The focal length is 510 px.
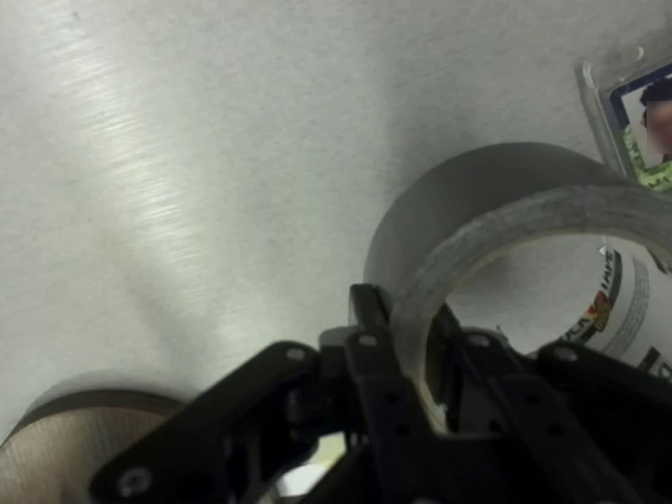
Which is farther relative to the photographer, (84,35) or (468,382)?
(84,35)

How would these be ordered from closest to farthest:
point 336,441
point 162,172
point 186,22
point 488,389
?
1. point 488,389
2. point 186,22
3. point 162,172
4. point 336,441

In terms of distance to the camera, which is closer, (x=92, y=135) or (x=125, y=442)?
(x=92, y=135)

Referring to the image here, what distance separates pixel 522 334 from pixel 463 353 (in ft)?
0.48

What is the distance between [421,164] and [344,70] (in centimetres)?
5.0

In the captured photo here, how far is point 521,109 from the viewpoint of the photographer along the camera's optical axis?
0.688 feet

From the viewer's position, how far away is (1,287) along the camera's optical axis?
241 mm

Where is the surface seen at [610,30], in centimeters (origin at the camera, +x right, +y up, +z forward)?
(10.1, 8.2, 19.9)

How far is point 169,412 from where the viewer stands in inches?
10.45

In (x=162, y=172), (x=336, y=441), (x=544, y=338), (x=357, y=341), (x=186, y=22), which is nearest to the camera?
(x=357, y=341)

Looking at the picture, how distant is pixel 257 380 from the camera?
10.9cm

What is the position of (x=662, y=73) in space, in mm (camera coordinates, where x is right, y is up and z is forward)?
(121, 67, 203)

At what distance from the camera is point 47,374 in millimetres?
265

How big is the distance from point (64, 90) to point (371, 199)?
0.442 feet

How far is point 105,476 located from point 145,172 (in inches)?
6.25

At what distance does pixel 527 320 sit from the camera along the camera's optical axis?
251mm

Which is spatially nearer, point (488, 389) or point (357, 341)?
point (488, 389)

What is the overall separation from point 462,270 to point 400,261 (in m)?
0.02

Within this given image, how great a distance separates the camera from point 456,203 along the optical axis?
142mm

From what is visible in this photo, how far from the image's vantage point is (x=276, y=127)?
0.689 feet

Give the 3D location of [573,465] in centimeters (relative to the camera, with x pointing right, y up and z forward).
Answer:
(3.6, -3.2, 8.0)

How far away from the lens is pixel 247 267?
0.781 ft

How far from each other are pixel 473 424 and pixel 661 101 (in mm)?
161
